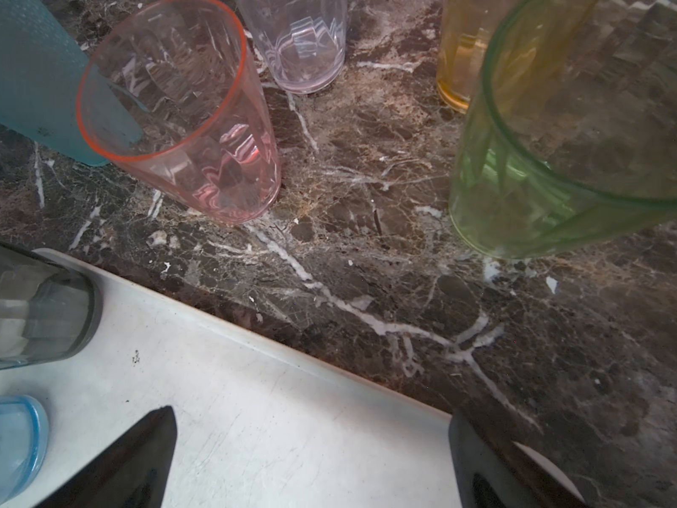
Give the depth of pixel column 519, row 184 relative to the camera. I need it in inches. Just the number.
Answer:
4.0
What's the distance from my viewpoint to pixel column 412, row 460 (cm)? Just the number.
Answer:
14.7
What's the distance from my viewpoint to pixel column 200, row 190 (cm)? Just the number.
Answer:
13.8
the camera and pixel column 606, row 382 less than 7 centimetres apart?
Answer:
no
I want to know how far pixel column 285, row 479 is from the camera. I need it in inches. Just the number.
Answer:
5.9
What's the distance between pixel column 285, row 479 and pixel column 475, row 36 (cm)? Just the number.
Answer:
24.3
